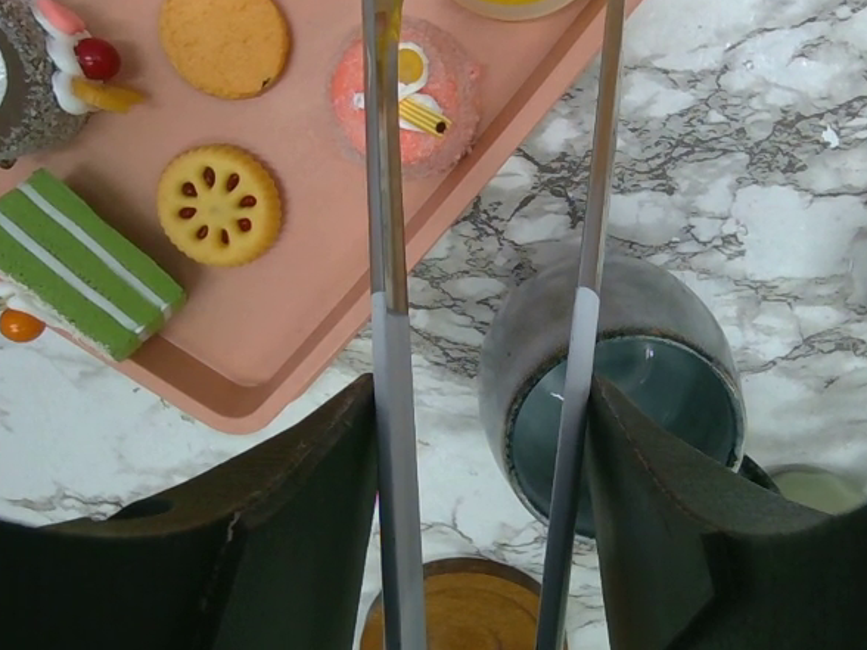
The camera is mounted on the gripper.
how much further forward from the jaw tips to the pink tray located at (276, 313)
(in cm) 8.5
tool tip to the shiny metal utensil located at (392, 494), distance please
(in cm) 3.5
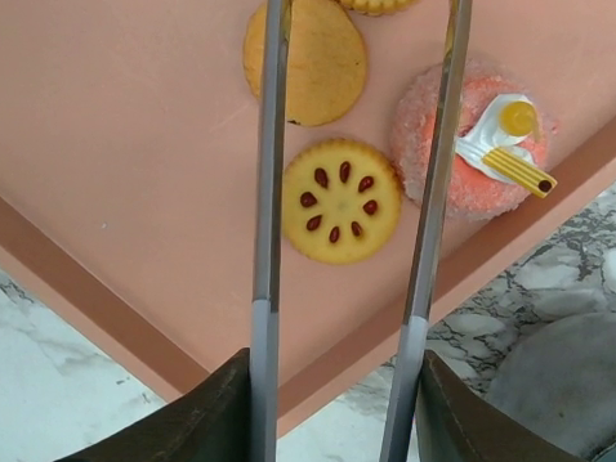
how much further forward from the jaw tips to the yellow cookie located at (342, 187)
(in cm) 7.5
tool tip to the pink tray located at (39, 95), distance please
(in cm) 14.8
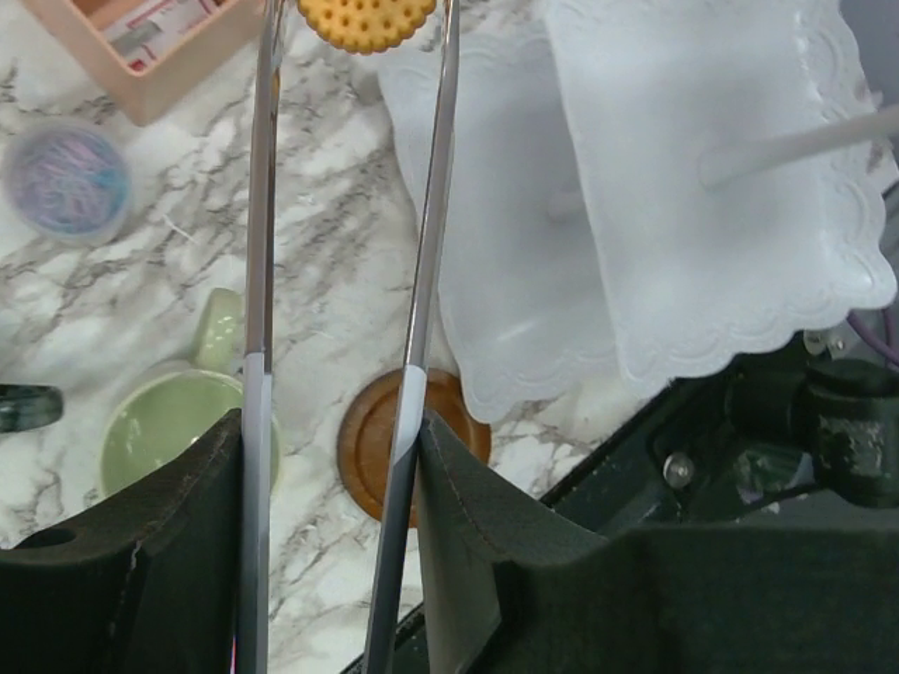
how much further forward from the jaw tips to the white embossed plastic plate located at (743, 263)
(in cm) 15.8
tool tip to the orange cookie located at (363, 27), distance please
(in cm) 12.2
